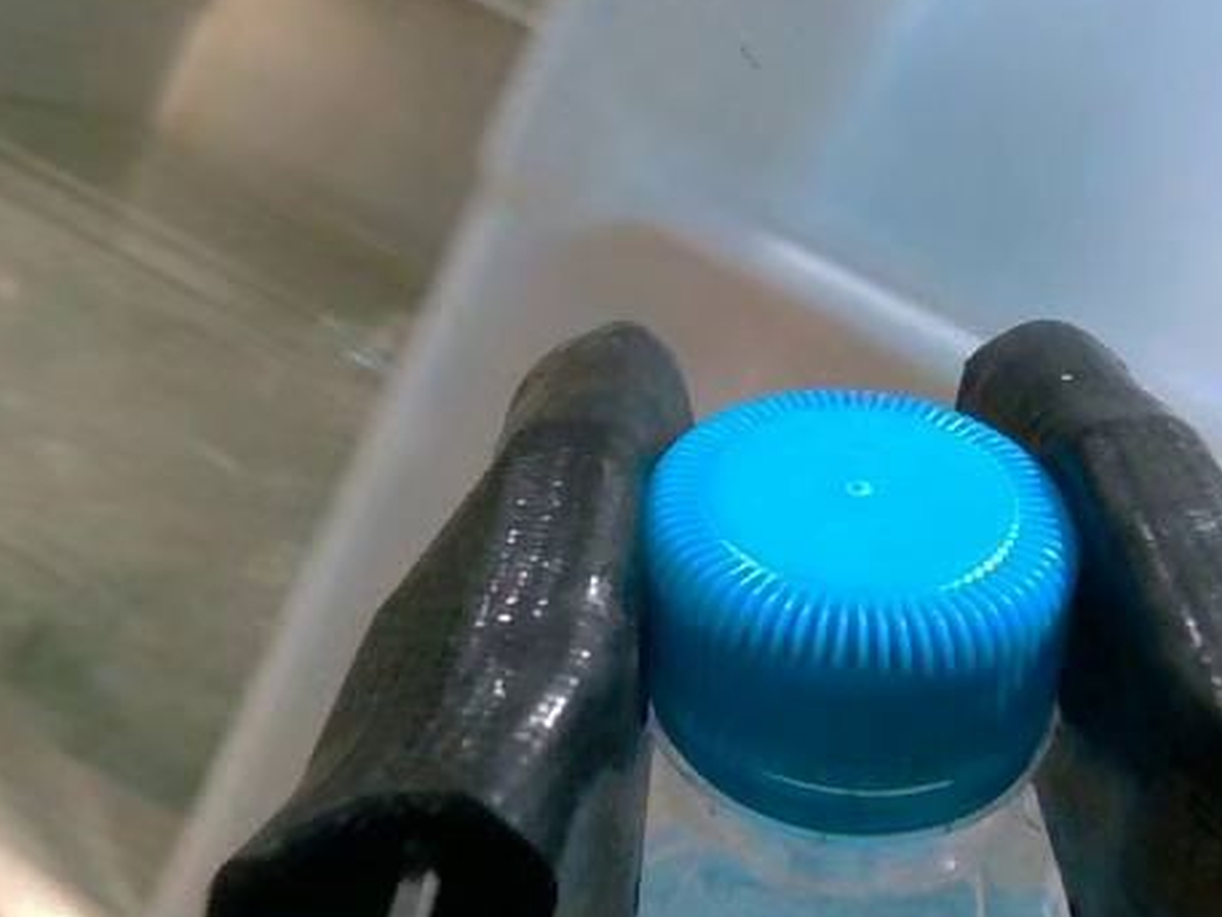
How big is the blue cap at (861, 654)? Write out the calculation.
Real size ≈ 3.1 cm
Edges: (861, 391), (861, 832)
Size in the image = 832 − 391 = 441 px
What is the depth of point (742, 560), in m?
0.068
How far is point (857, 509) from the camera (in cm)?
7.2
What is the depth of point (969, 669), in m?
0.064
